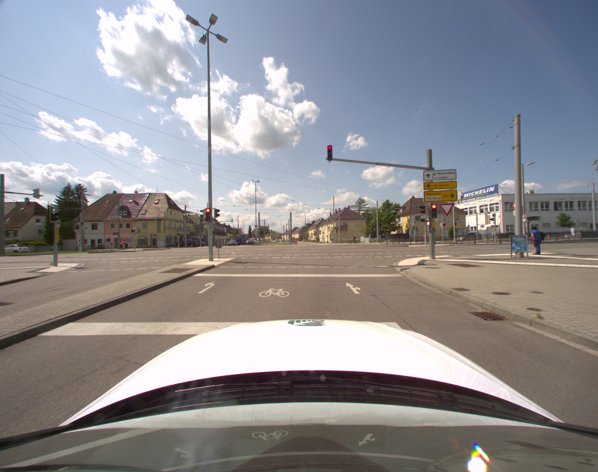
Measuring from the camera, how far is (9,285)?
8032 millimetres

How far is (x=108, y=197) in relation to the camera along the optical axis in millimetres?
52491

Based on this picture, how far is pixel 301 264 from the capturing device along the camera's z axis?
1169 cm

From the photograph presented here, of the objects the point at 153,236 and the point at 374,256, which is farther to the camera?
the point at 153,236

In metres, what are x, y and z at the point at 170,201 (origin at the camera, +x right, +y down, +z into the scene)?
(-31.97, -7.97, 54.03)

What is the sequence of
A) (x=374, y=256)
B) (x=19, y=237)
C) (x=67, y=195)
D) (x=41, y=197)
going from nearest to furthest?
1. (x=374, y=256)
2. (x=41, y=197)
3. (x=19, y=237)
4. (x=67, y=195)

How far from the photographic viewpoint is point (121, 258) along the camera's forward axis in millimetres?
18108

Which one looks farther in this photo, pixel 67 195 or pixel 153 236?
pixel 67 195

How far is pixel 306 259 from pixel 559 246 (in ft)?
76.0

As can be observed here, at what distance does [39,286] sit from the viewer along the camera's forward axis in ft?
24.7

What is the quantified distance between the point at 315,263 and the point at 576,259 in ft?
41.4

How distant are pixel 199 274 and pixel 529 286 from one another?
10.4 metres

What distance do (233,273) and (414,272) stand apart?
7117mm

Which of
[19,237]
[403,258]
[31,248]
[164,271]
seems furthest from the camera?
[19,237]

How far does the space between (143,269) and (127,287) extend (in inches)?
210

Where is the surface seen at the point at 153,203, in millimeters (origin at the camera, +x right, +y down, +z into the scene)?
(-34376, -7102, 51329)

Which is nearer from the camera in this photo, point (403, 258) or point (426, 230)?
point (403, 258)

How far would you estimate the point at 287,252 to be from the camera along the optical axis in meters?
19.2

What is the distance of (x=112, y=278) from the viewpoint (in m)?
8.35

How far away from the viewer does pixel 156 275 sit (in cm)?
788

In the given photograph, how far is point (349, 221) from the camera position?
208 feet

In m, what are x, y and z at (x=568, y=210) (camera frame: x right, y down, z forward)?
(60.97, -5.52, 51.51)

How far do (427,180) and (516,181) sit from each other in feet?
15.3
